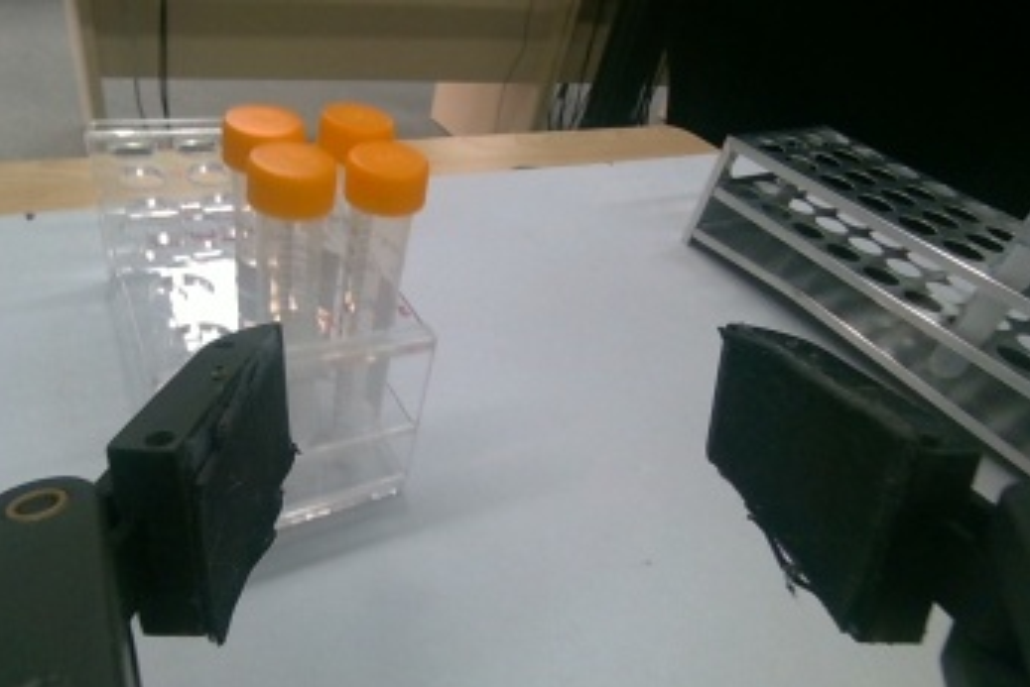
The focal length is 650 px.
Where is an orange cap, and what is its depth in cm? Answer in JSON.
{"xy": [388, 168], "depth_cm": 15.7}
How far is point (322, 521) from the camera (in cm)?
21.9
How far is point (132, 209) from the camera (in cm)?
22.3
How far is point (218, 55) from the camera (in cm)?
137.1
